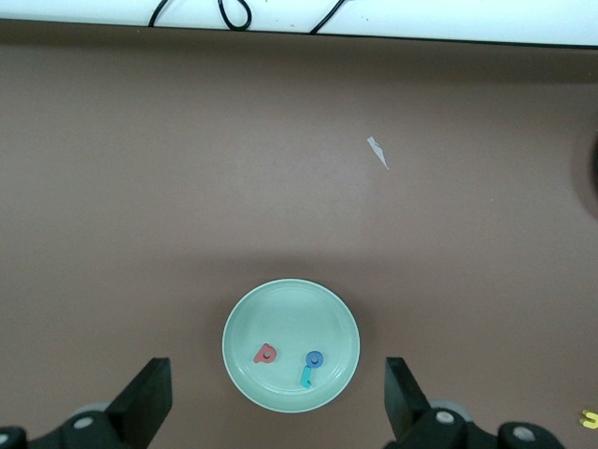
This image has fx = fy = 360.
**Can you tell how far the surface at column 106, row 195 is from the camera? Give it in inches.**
About 21.0 inches.

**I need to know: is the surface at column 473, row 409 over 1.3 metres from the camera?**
no

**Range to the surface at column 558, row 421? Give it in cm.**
The camera is 55.0 centimetres from the surface at column 558, row 421.

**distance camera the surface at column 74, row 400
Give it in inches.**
Around 21.7 inches.

